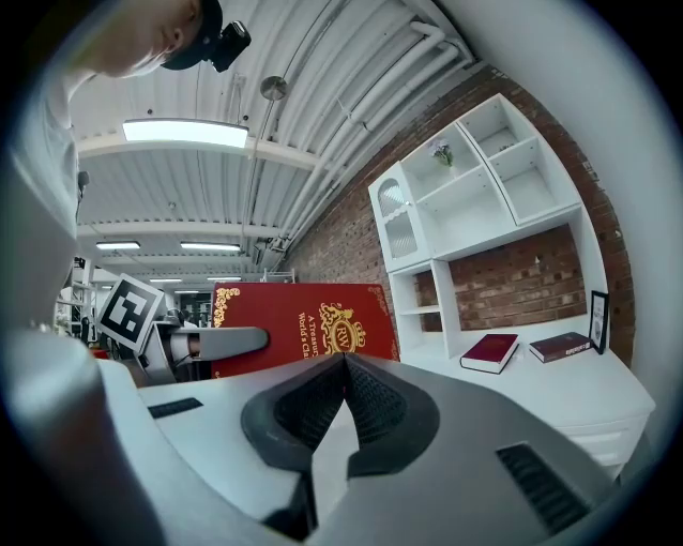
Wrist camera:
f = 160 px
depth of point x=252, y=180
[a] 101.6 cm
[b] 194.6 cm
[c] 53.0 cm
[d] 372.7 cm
[b]
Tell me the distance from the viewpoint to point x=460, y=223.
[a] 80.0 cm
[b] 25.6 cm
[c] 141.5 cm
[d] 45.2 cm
[a]
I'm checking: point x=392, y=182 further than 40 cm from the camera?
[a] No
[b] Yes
[b]
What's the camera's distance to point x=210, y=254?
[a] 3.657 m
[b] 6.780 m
[a]
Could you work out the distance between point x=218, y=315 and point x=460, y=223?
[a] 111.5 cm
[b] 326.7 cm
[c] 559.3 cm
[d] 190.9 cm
[a]
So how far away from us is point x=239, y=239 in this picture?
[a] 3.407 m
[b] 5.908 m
[a]
